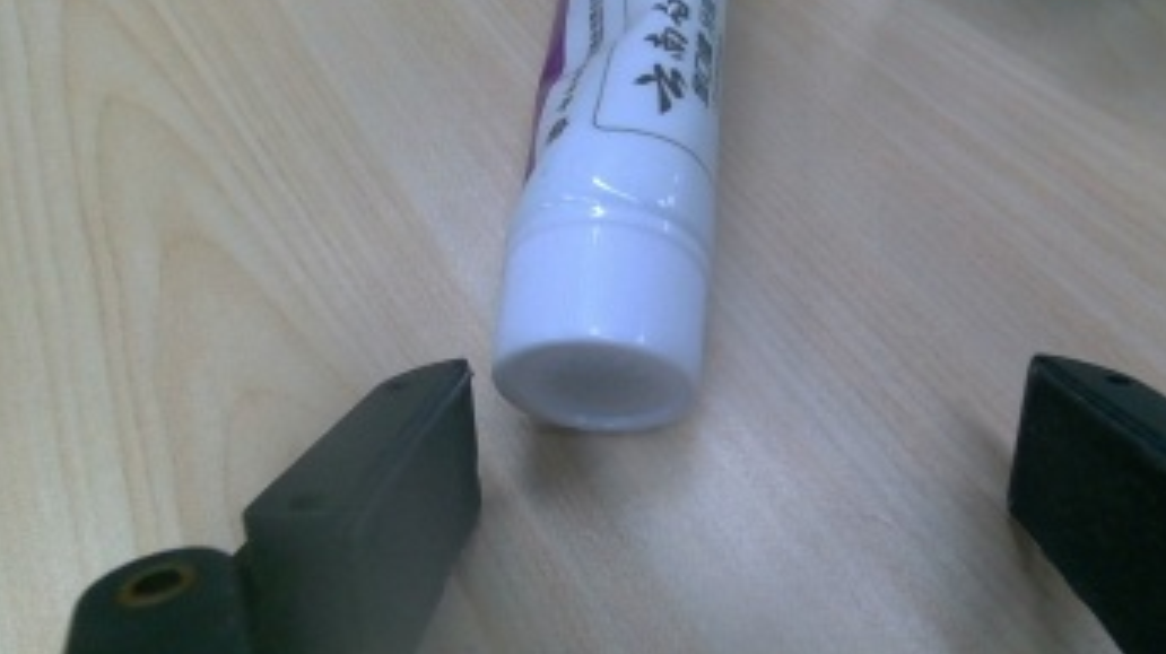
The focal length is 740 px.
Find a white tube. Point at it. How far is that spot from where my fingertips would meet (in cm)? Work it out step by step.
Where the fingertips would meet: at (738, 401), depth: about 11.2 cm
White tube: at (608, 249), depth: about 9.1 cm
Forward = object depth - fingertip depth = 9.1 - 11.2 = -2.1 cm
Right of the fingertips: about -1.8 cm
Down from the fingertips: about -2.0 cm
Distance = sqrt(forward^2 + right^2 + down^2) = sqrt((-2.1)^2 + (-1.8)^2 + (-2.0)^2) = 3.4 cm
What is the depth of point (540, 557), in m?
0.102
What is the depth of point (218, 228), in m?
0.131
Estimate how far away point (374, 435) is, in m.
0.072
